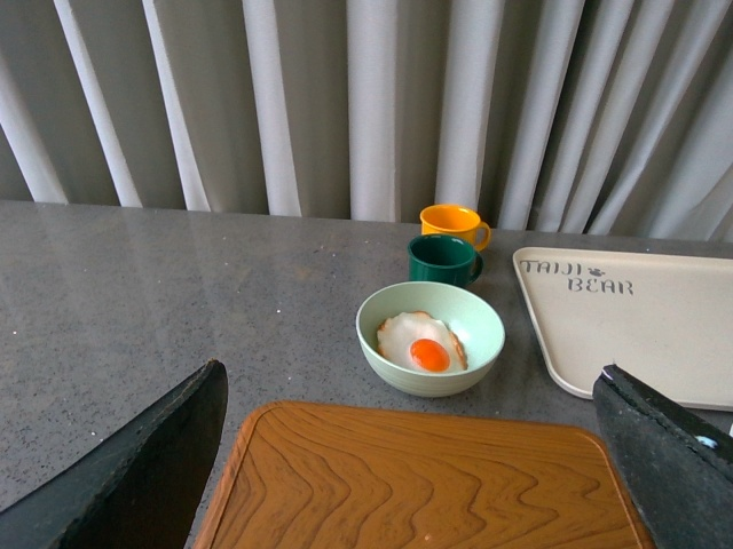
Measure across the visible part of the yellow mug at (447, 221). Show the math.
Real span ≈ 10.1 cm
Endpoints: (420, 213), (491, 234)
Span in pixels = sqrt((491 - 420)^2 + (234 - 213)^2) = 74 px
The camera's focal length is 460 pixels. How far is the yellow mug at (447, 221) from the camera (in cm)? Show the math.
Distance from the camera = focal length * real span / span in pixels = 460 * 10.1 / 74 = 62.8 cm
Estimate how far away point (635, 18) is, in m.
0.518
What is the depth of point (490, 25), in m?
0.524
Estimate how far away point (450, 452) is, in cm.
34.6
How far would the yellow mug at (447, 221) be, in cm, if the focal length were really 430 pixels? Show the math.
Distance from the camera = focal length * real span / span in pixels = 430 * 10.1 / 74 = 58.7 cm
